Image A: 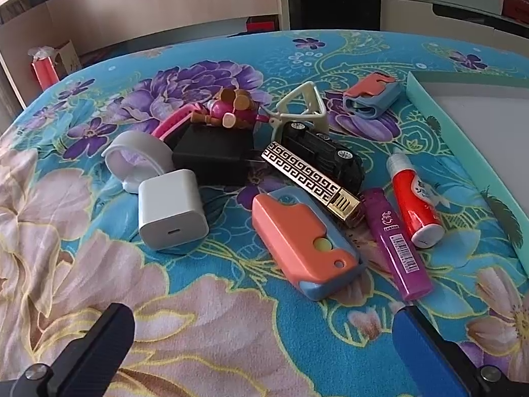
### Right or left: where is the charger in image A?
left

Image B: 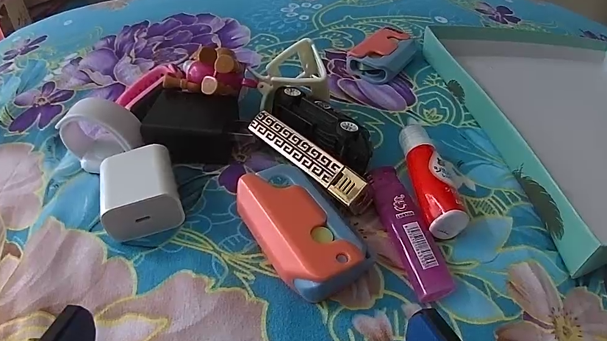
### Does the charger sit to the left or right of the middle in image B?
left

